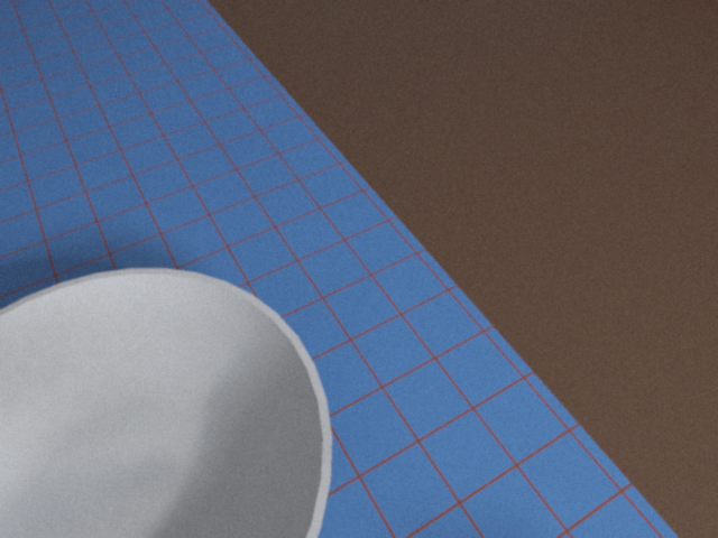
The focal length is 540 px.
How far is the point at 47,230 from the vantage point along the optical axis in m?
0.290

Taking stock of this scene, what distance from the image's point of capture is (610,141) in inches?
56.58

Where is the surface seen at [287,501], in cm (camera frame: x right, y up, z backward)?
(-2.4, -7.8, -18.2)

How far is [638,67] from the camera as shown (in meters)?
1.654

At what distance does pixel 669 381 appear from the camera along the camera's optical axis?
1002mm

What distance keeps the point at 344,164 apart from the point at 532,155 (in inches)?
47.49

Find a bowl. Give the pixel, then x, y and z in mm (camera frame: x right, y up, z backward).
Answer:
(158, 413), at (-81, -59, -220)

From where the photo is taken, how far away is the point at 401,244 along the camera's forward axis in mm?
279

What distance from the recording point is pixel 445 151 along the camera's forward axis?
1.424m

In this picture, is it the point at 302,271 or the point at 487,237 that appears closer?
the point at 302,271

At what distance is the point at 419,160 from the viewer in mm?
1404

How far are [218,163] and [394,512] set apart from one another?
0.719 ft

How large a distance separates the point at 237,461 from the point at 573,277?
1079mm

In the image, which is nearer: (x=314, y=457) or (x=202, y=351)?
(x=314, y=457)

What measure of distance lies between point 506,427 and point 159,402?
0.142m

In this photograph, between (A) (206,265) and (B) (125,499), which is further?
(A) (206,265)

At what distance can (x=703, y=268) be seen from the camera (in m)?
1.166

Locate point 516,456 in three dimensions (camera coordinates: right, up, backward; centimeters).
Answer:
(6.1, -7.3, -21.0)
